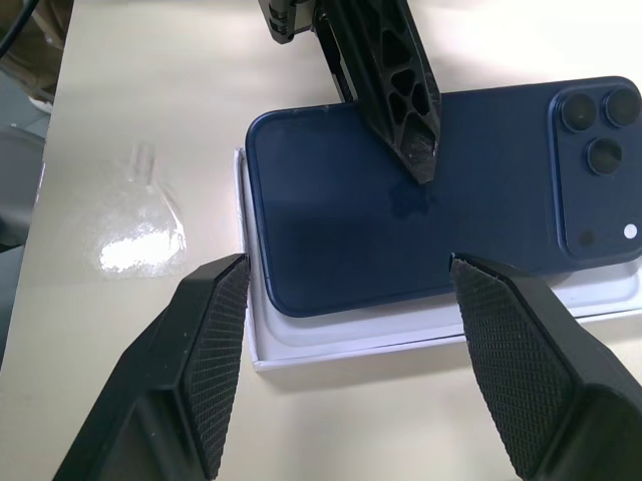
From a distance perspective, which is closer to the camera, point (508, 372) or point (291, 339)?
point (508, 372)

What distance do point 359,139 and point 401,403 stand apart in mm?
99

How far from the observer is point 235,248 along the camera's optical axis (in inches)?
6.80

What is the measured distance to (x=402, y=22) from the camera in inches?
4.79

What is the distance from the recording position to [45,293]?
16.2 cm

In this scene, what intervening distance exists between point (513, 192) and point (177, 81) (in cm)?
17.7

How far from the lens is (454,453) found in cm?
14.2

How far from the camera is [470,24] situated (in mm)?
246

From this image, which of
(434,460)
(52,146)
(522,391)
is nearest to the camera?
(522,391)

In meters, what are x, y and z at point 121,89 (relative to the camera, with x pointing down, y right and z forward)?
(-0.080, -0.104, 0.209)

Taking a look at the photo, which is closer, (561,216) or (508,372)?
(508,372)

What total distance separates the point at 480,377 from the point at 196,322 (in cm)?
6.0

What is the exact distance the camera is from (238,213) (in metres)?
0.180

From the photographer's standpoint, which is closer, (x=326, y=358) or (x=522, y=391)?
(x=522, y=391)

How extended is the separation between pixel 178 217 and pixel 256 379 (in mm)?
81

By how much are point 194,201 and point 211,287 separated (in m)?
0.117

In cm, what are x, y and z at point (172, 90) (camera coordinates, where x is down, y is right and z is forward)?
(-8.0, -7.7, 21.1)

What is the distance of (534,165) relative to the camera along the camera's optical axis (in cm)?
14.3

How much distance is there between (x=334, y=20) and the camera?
0.416ft

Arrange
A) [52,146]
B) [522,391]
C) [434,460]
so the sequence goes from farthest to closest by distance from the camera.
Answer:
[52,146] → [434,460] → [522,391]

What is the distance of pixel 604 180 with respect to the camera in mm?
146

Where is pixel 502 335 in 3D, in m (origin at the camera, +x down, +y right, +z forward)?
(0.018, 0.036, 0.076)
